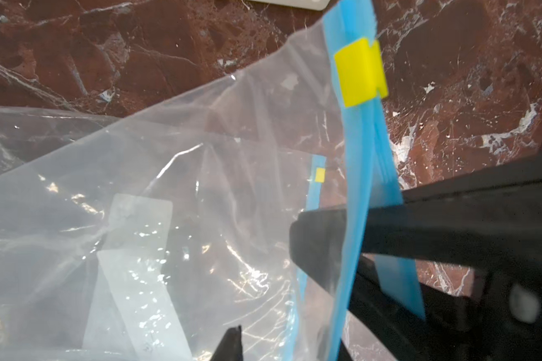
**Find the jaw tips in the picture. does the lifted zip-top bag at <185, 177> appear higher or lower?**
higher

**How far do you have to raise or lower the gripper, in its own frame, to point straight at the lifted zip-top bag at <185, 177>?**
down 0.027 meters

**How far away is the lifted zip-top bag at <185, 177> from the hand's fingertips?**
roughly 0.200 meters

